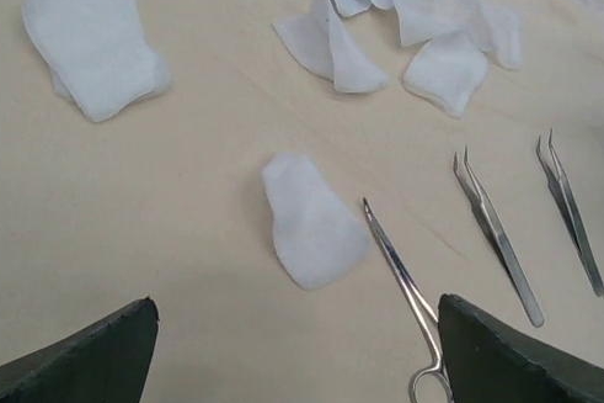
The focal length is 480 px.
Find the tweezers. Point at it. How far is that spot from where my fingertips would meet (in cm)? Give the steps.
Where the fingertips would meet: pixel (297, 304), depth ≈ 14.8 cm
Tweezers: pixel (560, 190), depth ≈ 33.5 cm
Forward = object depth − fingertip depth = 33.5 − 14.8 = 18.7 cm
Right of the fingertips ≈ 17.4 cm
Down from the fingertips ≈ -4.8 cm
Total distance = √(forward² + right² + down²) = √(18.7² + 17.4² + (-4.8)²) = 26.0 cm
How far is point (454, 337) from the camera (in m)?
0.131
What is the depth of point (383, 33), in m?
0.325
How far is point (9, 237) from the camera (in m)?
0.206
